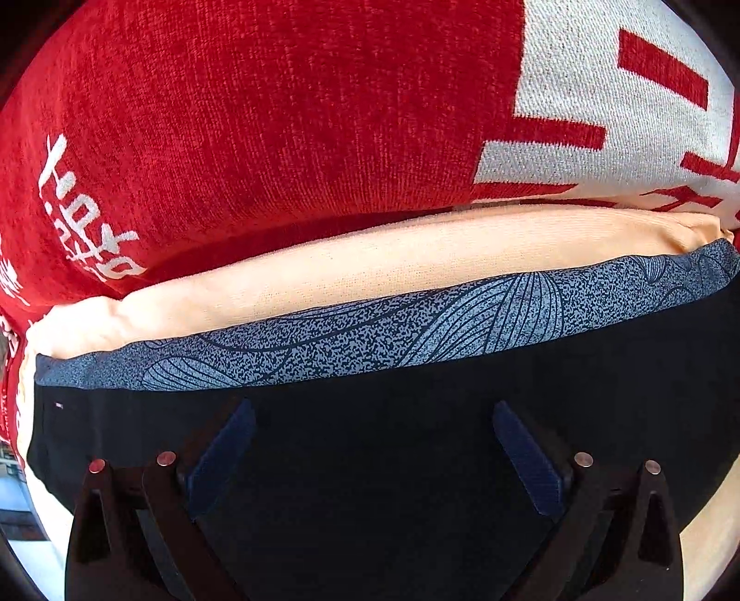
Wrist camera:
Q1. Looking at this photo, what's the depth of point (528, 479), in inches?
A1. 2.7

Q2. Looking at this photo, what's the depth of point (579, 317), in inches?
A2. 4.5

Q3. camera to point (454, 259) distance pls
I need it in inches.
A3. 5.4

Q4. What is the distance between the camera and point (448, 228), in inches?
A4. 5.5

